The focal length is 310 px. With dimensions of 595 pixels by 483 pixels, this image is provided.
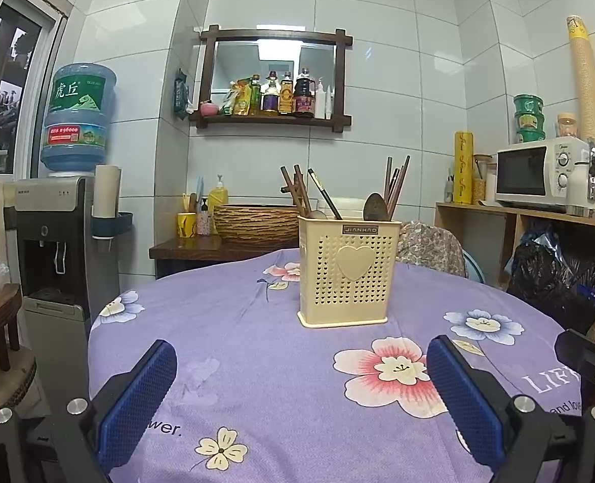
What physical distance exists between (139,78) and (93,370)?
3.717 feet

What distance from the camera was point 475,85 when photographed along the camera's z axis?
4.464ft

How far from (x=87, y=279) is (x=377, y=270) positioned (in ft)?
2.960

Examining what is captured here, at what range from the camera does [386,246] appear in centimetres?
43.3

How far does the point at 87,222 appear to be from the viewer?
0.831 meters

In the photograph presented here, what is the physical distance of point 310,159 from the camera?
1482 millimetres

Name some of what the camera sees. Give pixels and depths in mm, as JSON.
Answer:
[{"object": "round bench", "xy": [281, 418], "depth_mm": 236}, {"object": "cream perforated utensil holder", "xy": [348, 277], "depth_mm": 431}]

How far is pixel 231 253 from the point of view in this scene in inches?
40.84

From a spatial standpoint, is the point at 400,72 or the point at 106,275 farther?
the point at 400,72

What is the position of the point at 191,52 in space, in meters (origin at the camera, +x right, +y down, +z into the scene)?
(-0.520, -0.930, 1.258)

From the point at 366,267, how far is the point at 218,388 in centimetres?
26.1

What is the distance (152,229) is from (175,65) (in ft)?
2.289

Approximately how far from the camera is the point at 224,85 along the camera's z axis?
1.415 m

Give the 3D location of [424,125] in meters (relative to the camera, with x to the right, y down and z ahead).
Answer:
(0.676, -0.627, 1.489)

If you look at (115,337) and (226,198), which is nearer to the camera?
(115,337)

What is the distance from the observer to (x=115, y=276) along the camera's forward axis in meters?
1.055

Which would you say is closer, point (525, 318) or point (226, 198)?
point (525, 318)

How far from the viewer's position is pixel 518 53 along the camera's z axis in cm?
108.2
